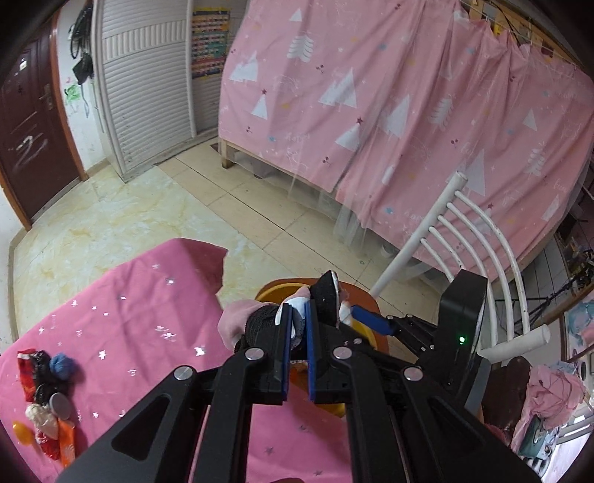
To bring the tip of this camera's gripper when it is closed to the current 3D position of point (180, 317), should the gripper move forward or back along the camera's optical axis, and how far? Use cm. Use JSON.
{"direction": "forward", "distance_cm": 9.1}

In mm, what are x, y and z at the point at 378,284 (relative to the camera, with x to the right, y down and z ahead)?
(229, 88, 626)

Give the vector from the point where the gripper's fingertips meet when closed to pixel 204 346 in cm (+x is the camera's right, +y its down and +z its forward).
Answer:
(-9.7, 6.2, 7.8)

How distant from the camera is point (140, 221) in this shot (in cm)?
121.4

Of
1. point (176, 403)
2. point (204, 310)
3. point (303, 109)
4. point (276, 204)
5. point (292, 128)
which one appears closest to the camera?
point (176, 403)

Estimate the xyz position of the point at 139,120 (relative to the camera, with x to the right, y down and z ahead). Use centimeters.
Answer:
(-119.3, -100.1, 118.2)

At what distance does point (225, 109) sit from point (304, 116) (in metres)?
0.584

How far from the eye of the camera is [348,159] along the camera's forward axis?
3.364 ft

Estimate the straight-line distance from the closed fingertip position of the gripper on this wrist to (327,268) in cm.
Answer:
109.0

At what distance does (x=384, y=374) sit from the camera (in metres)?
0.071

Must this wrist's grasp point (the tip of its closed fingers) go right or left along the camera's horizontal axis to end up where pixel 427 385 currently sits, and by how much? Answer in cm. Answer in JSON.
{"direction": "right", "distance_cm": 4.3}

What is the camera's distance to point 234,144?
1.367m

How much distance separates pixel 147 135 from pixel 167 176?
0.408 meters

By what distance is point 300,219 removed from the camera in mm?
1387

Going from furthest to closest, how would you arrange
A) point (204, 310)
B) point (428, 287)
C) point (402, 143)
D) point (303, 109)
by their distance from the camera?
point (428, 287)
point (303, 109)
point (402, 143)
point (204, 310)

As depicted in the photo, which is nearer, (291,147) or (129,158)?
(291,147)

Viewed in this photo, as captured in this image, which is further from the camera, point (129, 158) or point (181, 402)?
point (129, 158)

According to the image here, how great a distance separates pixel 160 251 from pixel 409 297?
1.232m

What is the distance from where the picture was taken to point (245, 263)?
1.155 m

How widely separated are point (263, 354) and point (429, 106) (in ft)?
3.503

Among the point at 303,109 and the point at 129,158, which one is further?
the point at 129,158

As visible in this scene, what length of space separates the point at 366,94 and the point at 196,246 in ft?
3.229

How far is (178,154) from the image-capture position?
1.678 meters

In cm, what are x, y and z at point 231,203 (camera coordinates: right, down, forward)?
(-42.7, -31.8, 139.6)

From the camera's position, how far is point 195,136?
1.739 m

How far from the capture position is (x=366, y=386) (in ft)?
0.201

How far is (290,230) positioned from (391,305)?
706 millimetres
